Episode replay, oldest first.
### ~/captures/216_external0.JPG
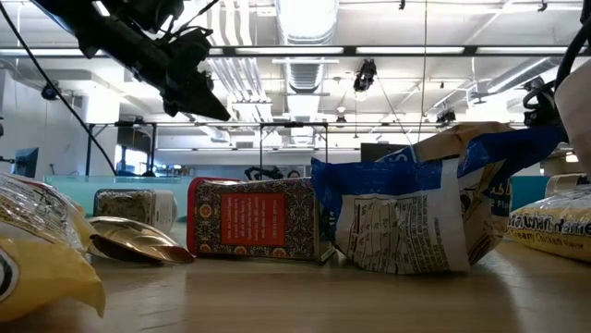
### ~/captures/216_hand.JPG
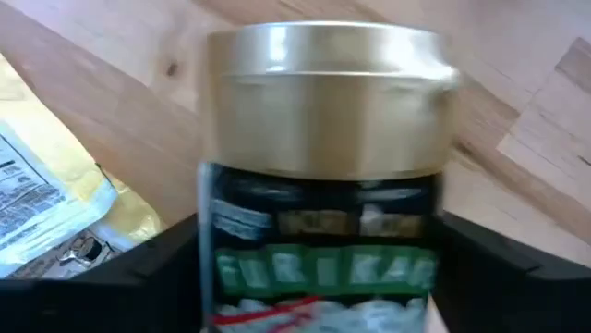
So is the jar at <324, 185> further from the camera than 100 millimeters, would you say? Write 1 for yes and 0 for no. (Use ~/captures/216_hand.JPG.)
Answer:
0
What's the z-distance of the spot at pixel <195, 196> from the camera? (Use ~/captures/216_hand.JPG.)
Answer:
113 millimeters
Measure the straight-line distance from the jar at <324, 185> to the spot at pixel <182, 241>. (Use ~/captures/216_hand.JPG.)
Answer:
39 millimeters
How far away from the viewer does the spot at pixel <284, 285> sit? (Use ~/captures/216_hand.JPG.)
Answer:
62 millimeters
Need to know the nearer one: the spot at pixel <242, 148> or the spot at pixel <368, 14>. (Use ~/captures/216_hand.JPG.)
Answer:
the spot at pixel <242, 148>
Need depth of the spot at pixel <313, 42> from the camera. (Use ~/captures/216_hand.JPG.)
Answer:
56 millimeters
